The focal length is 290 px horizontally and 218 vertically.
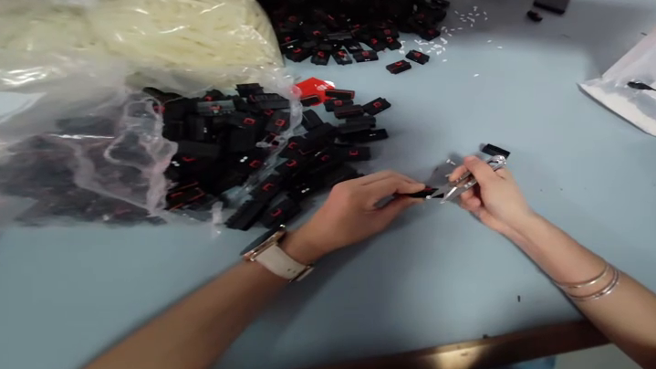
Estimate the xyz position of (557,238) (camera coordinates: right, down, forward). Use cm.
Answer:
(21.8, 8.4, 25.4)

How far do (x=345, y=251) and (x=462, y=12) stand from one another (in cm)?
59.7

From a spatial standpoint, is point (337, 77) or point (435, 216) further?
point (337, 77)

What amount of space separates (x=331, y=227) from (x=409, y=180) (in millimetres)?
88

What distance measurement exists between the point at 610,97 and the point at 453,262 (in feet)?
1.453

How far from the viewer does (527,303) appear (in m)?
0.295

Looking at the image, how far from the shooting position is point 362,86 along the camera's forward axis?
44.2cm

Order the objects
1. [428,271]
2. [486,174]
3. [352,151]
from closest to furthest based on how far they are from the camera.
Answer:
1. [486,174]
2. [428,271]
3. [352,151]

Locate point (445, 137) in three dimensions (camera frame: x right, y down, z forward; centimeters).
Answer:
(14.9, -7.9, 38.6)

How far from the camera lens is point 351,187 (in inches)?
11.66

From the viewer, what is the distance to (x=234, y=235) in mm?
375

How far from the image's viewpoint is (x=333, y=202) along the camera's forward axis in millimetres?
304

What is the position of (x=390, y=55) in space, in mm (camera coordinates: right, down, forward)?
(81, -277, 455)

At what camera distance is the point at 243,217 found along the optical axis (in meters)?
0.384

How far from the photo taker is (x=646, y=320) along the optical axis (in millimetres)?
214

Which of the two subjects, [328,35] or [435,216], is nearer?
[435,216]

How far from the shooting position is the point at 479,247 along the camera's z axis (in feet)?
1.057

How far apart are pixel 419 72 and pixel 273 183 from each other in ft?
0.967

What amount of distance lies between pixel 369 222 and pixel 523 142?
26.1cm

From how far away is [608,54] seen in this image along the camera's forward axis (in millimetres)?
385

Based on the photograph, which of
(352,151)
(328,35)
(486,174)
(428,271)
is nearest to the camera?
(486,174)

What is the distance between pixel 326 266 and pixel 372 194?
112 mm

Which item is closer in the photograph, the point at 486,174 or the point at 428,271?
the point at 486,174
